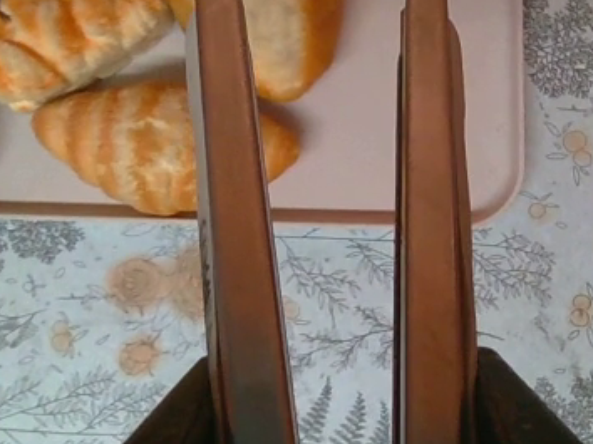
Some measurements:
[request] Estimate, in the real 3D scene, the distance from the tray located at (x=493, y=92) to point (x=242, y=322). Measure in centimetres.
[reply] I get 29 centimetres.
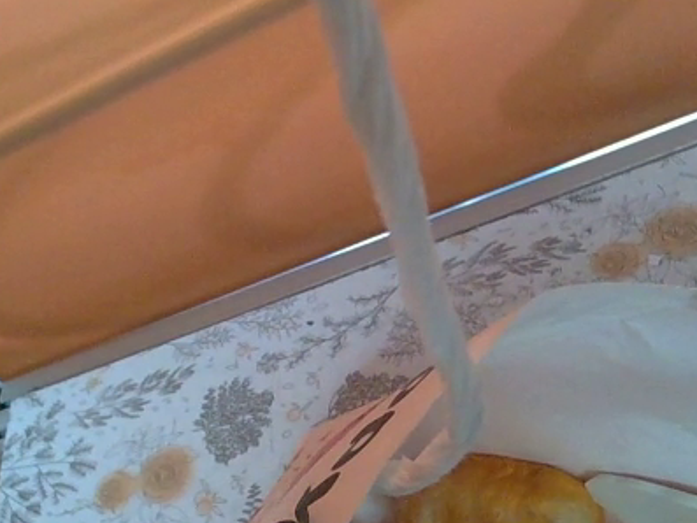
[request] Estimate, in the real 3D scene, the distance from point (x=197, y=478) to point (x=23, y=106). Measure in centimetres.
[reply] I get 26 centimetres.
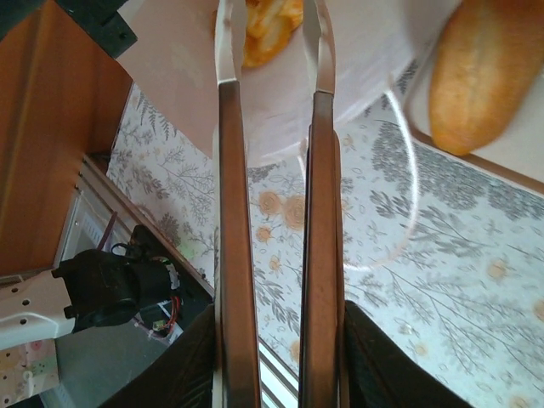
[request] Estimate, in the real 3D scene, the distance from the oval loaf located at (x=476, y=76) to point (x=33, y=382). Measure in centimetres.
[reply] I get 89 centimetres.
